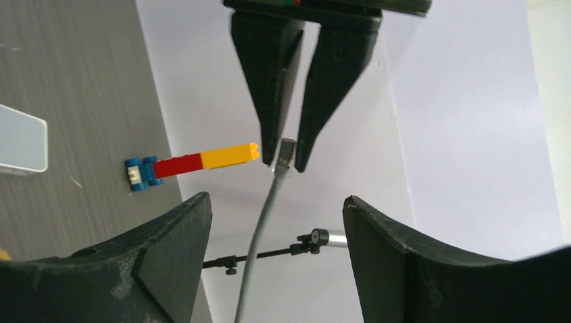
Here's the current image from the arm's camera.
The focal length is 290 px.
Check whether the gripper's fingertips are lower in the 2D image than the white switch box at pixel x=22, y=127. Yes.
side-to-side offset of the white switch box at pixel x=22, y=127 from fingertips 29.6 centimeters to the left.
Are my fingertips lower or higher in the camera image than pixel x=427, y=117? Lower.
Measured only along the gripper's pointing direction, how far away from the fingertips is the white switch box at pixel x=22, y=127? 16.6 centimeters.
